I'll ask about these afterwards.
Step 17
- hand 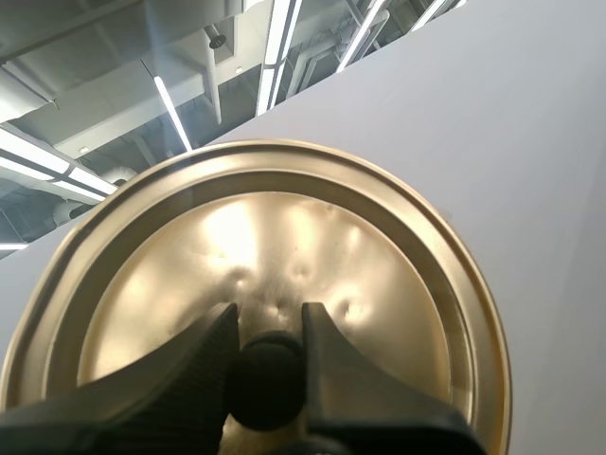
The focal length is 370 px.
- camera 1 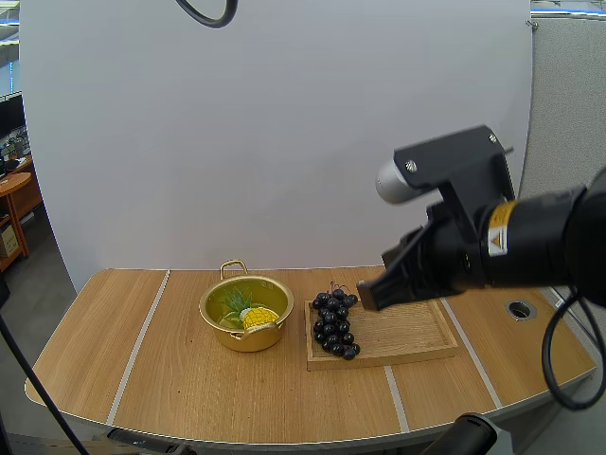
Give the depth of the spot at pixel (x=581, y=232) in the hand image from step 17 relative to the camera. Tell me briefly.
31.1 centimeters.
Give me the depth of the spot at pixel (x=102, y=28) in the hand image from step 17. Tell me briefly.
Roughly 34.5 centimeters from the viewpoint.
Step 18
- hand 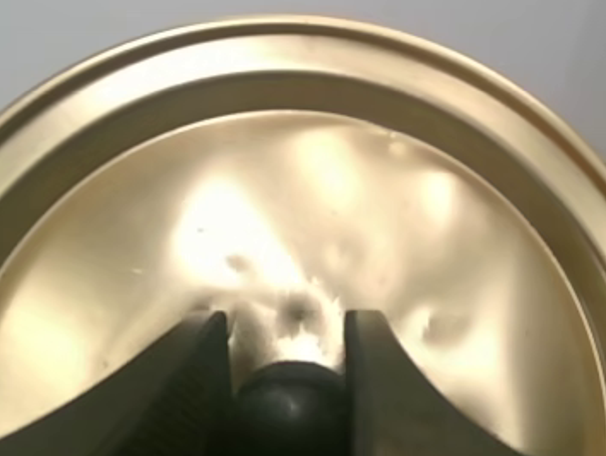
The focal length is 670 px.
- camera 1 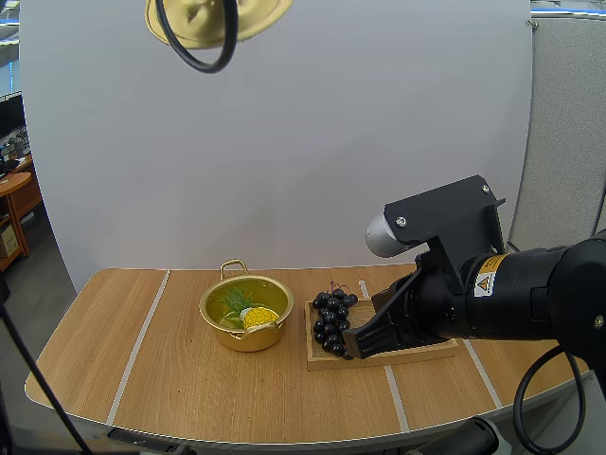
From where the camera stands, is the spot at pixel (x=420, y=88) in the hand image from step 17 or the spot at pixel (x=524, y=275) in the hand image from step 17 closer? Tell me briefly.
the spot at pixel (x=420, y=88) in the hand image from step 17
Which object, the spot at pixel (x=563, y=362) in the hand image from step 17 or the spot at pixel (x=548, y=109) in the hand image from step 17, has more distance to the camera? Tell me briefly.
The spot at pixel (x=563, y=362) in the hand image from step 17 is deeper.
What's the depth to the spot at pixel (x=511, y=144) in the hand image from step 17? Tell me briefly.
The spot at pixel (x=511, y=144) in the hand image from step 17 sits about 26.5 centimeters away.
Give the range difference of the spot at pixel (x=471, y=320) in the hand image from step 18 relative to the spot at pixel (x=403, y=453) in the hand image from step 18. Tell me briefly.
About 7.3 centimeters further away.
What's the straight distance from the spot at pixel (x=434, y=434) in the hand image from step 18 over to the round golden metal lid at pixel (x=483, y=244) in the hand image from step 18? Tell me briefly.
Just about 7.5 centimeters.
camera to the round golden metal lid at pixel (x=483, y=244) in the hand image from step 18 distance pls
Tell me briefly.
Close to 14.4 centimeters.
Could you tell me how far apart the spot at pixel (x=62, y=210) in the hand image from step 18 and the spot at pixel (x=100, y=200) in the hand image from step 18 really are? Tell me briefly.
Close to 0.8 centimeters.
